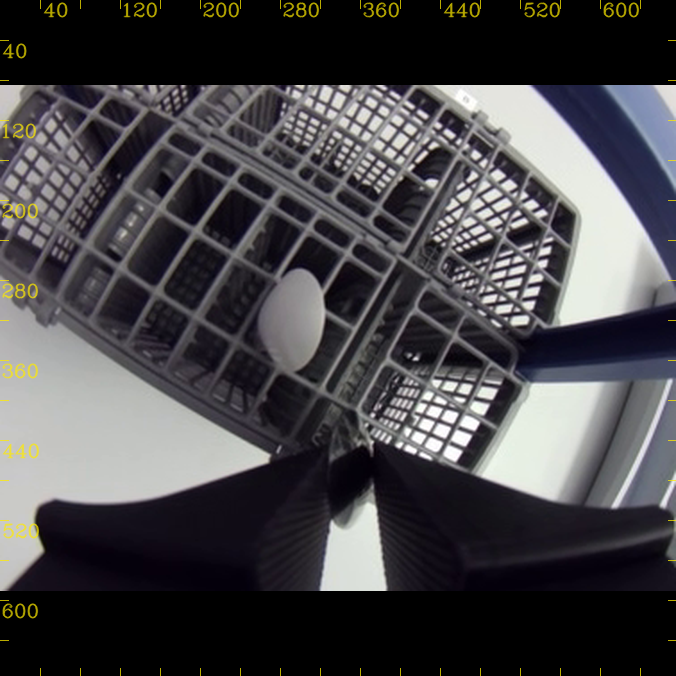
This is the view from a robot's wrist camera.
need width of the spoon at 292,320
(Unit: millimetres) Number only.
17
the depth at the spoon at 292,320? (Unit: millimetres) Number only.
96
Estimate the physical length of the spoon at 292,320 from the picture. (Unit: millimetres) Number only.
24
